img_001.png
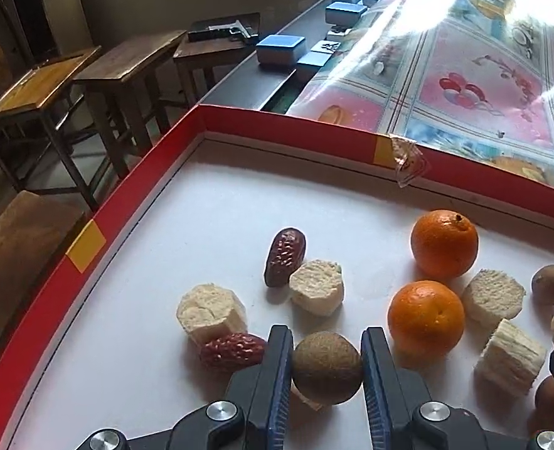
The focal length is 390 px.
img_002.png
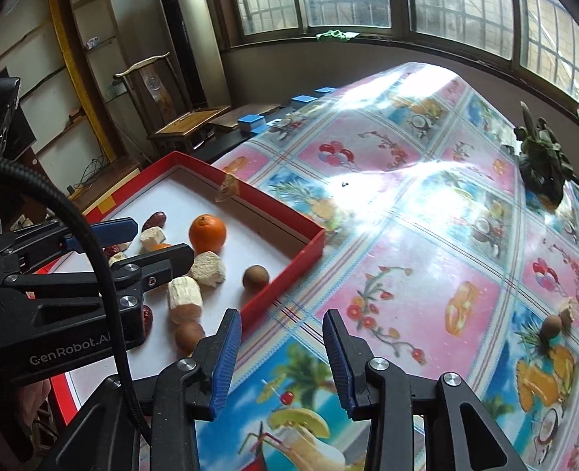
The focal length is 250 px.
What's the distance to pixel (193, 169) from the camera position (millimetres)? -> Estimated at 311 millimetres.
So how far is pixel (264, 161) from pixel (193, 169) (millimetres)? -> About 96 millimetres, straight-line.
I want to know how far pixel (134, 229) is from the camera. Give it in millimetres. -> It's about 159 millimetres away.
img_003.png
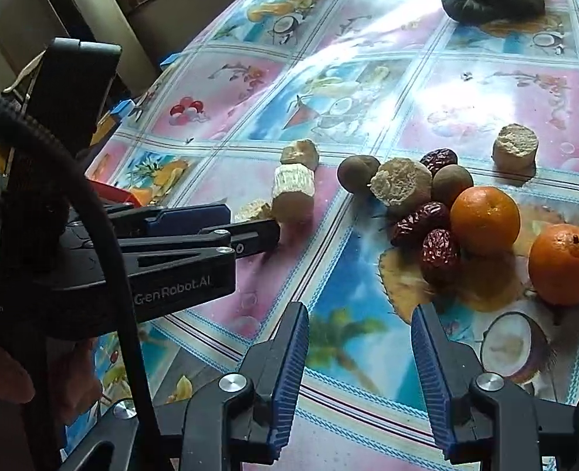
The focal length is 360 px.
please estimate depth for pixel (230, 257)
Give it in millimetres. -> That's 144 millimetres.
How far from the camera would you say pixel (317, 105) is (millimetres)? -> Roughly 293 millimetres.
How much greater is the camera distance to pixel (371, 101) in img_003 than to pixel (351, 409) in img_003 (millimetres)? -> That's about 124 millimetres.
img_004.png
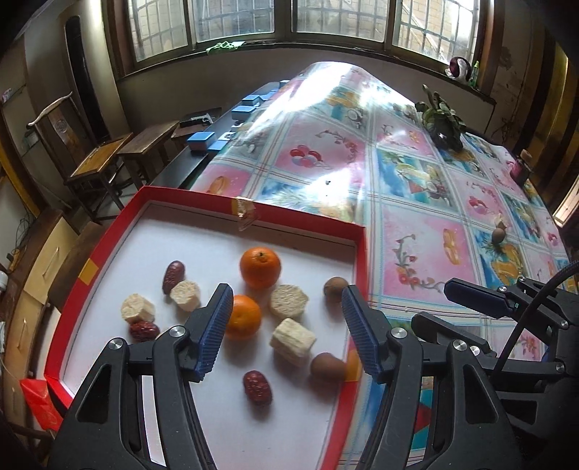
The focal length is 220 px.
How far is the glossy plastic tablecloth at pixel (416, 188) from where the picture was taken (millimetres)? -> Approximately 282 millimetres.
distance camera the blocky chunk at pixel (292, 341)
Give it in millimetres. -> It's about 134 millimetres away.
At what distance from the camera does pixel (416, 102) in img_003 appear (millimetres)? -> About 244 millimetres from the camera.
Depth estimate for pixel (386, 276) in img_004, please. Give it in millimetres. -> It's roughly 201 millimetres from the lens.
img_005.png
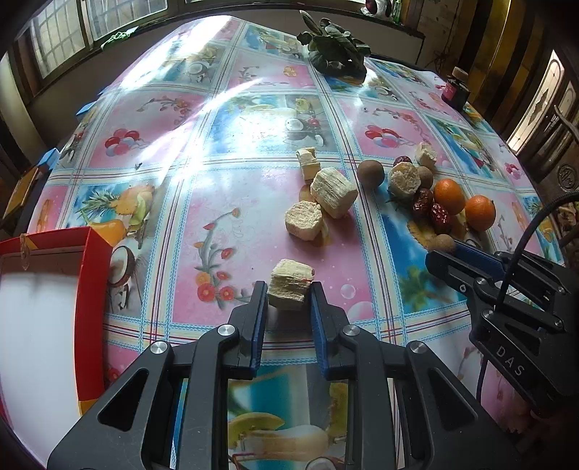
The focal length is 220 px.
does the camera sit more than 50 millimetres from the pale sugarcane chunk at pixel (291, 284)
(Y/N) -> Y
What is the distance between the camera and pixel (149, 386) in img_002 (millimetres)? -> The camera is 63 millimetres from pixel (149, 386) in img_002.
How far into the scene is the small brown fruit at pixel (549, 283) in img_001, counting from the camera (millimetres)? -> Maybe 158 millimetres.
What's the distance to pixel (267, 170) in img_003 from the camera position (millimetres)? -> Approximately 267 millimetres.
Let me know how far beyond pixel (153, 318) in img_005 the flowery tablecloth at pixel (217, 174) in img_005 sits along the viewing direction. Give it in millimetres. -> Around 58 millimetres deeper.
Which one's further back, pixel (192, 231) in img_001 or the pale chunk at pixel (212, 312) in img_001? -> Probably pixel (192, 231) in img_001.
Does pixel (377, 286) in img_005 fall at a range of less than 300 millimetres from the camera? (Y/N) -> Y
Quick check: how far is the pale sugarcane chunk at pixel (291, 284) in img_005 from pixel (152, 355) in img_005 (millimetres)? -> Best guess: 73 millimetres.
